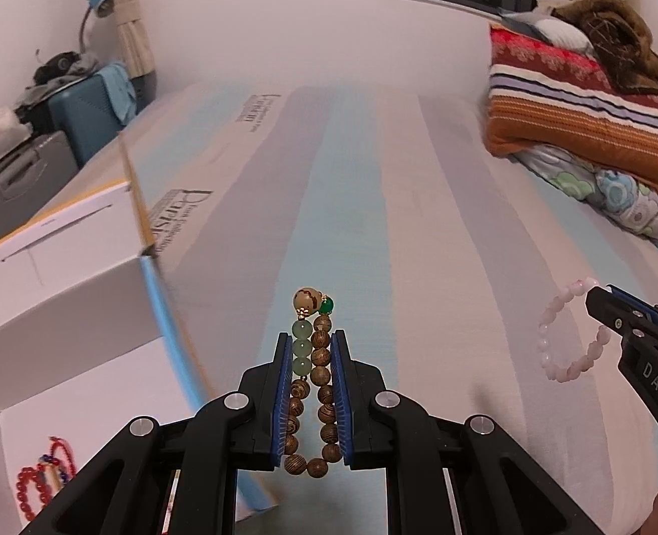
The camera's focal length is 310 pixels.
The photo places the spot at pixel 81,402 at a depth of 23.8 centimeters.
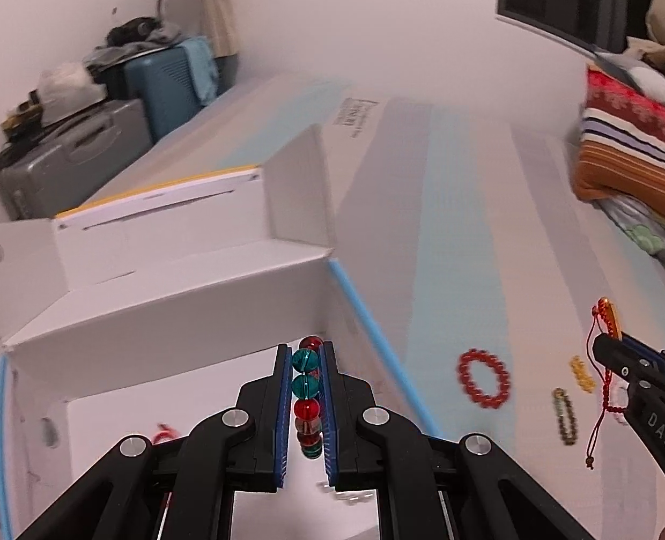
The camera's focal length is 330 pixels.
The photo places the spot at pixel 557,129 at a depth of 94.7 centimeters.
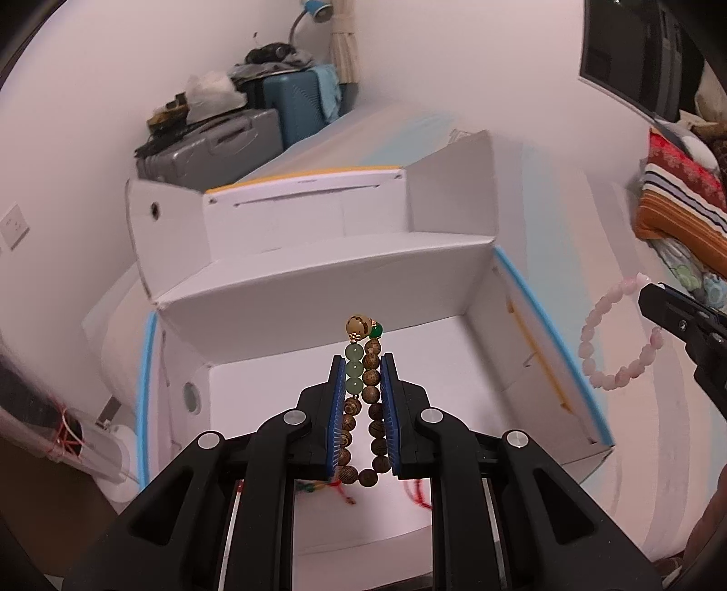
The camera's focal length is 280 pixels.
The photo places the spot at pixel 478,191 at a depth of 26.8 centimeters.
